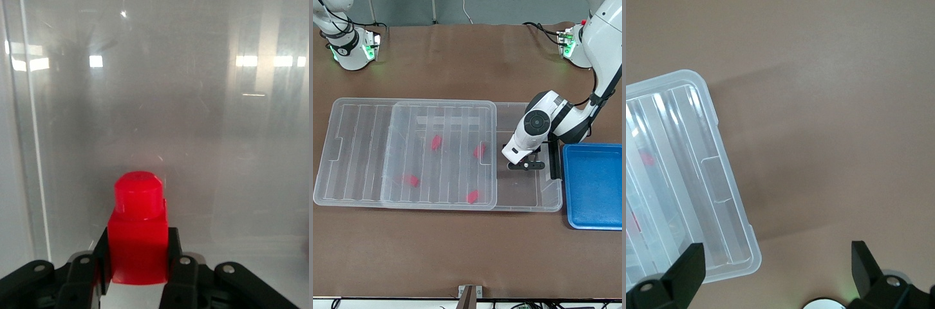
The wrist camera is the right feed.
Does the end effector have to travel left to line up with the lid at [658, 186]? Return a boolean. True
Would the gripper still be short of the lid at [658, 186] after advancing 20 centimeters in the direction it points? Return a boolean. True
